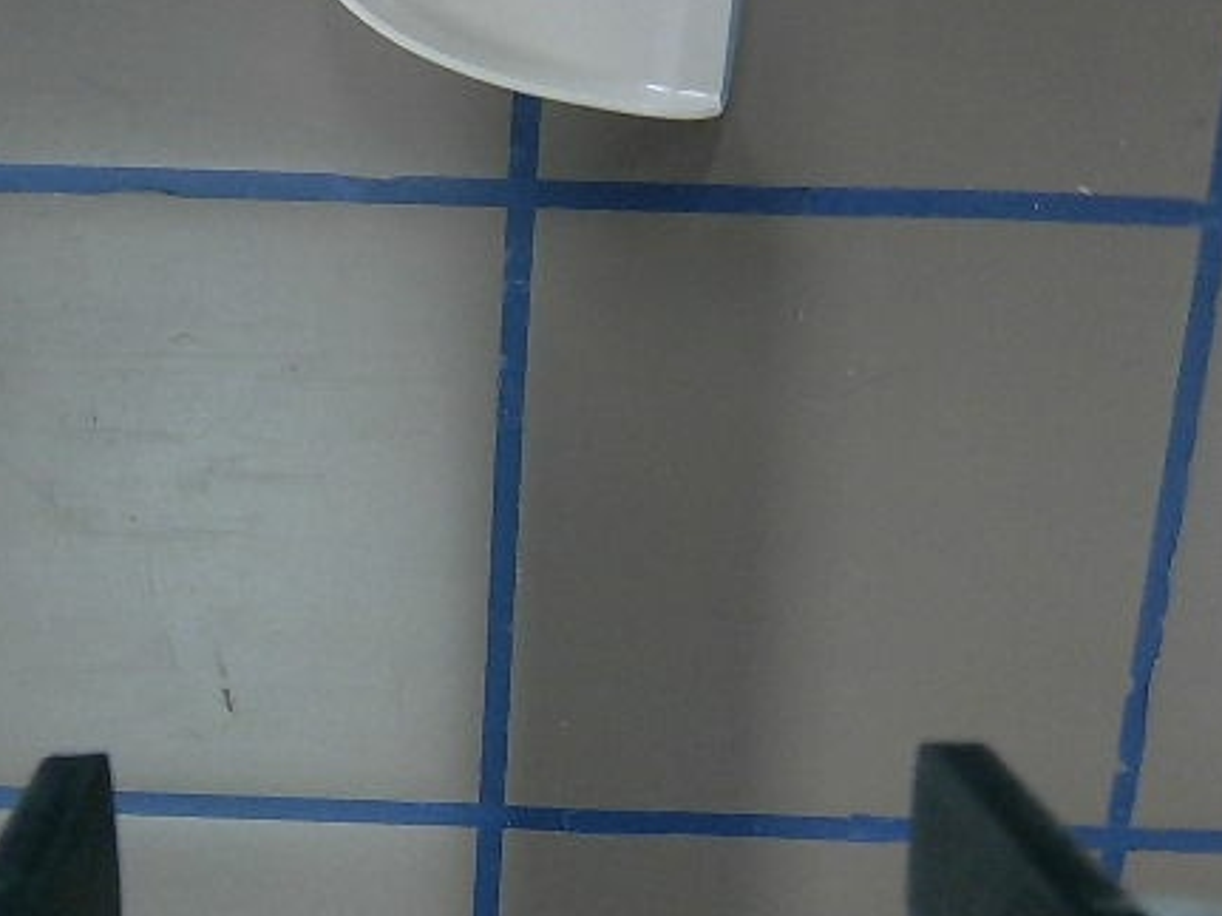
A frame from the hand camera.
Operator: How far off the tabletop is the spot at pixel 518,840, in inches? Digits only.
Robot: 0.0
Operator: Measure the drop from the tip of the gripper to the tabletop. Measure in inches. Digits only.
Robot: 12.6
